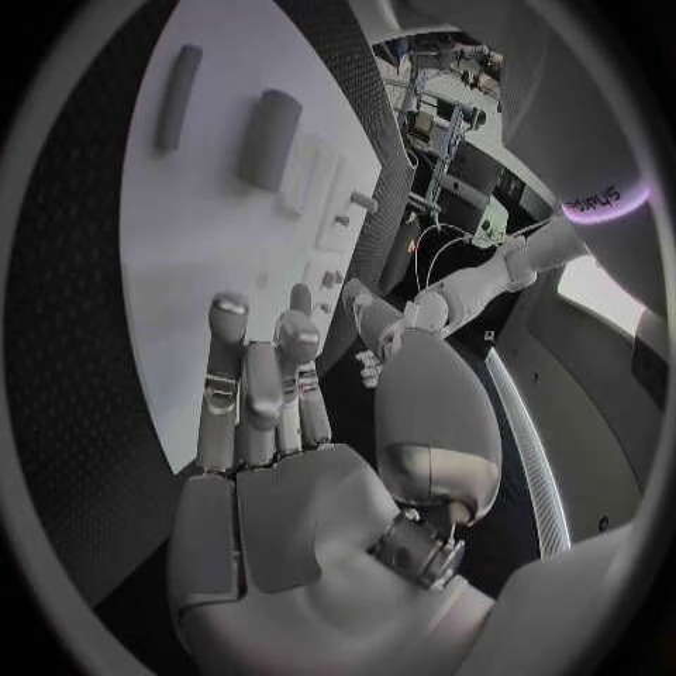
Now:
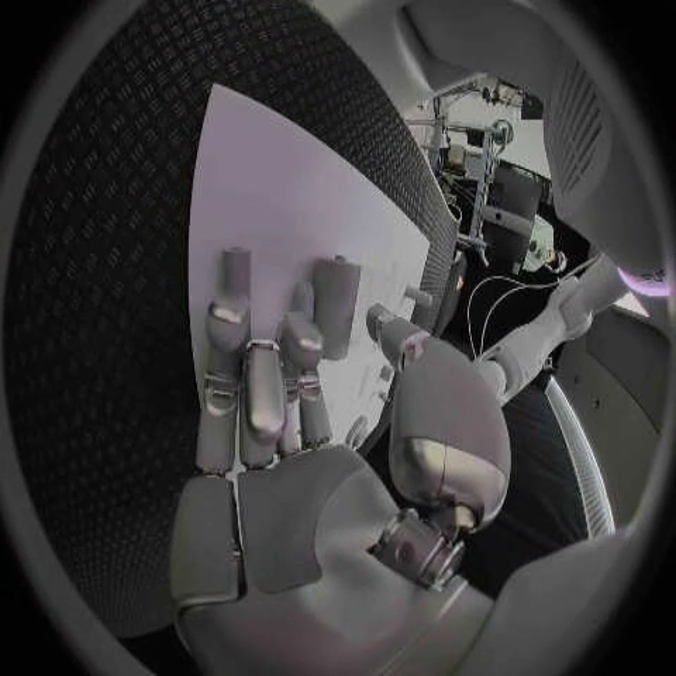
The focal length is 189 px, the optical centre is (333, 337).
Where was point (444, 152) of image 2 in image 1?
[411, 116]
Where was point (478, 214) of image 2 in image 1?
[436, 179]
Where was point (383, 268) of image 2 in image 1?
[332, 158]
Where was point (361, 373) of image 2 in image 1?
[303, 268]
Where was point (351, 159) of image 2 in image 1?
[311, 44]
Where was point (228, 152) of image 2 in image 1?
out of view
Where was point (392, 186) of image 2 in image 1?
[348, 88]
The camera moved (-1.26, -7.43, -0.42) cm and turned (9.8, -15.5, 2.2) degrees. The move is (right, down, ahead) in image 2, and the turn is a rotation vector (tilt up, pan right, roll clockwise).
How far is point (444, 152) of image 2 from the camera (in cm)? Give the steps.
Same point in image 1: (411, 116)
Lens distortion: too large to triangulate
Depth: about 92.5 cm
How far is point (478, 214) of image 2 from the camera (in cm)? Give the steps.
Same point in image 1: (436, 179)
Lens distortion: too large to triangulate
Depth: about 86.9 cm
